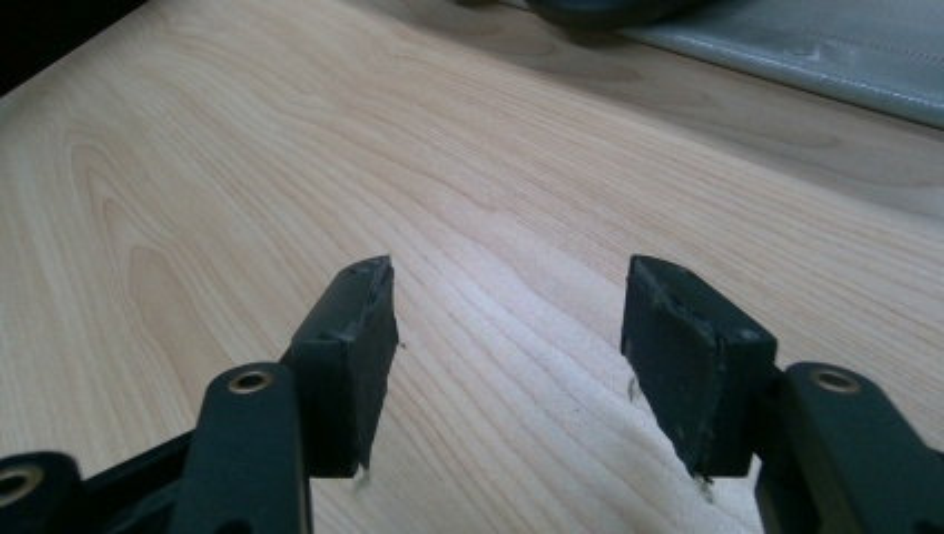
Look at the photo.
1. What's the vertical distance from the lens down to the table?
About 15.2 centimetres
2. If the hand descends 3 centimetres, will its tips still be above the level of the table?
Yes
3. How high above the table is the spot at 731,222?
About 0.0 centimetres
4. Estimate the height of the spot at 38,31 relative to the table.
About 1.8 centimetres
